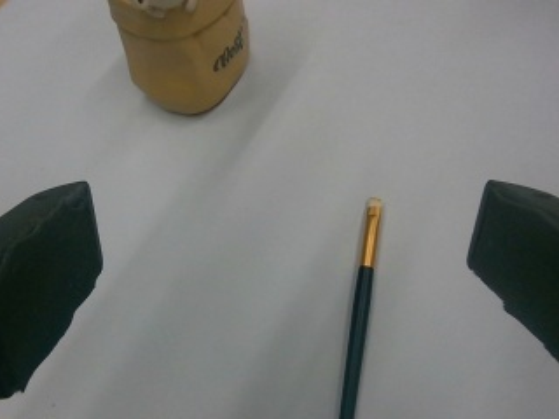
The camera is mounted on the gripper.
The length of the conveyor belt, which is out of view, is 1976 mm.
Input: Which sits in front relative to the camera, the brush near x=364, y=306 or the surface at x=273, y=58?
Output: brush near x=364, y=306
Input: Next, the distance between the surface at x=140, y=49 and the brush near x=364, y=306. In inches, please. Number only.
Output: 7.3
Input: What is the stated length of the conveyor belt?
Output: 1976 mm
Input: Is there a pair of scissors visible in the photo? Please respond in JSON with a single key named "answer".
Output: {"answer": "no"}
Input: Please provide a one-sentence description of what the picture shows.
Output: A slender brush with a dark handle lies on a pale surface between two dark gripper fingers, with a tan container bearing dark lettering standing behind it.
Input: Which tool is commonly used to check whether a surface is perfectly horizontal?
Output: A spirit level
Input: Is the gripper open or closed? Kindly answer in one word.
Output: Open
